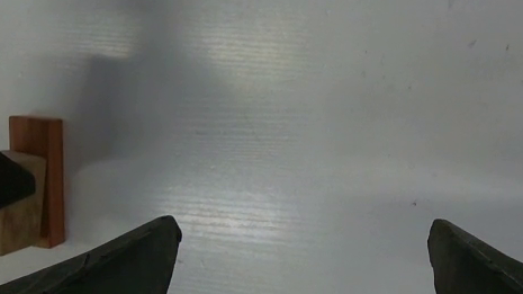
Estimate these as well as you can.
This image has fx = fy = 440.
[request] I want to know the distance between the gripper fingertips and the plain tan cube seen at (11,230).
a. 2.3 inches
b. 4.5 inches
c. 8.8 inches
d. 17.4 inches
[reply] c
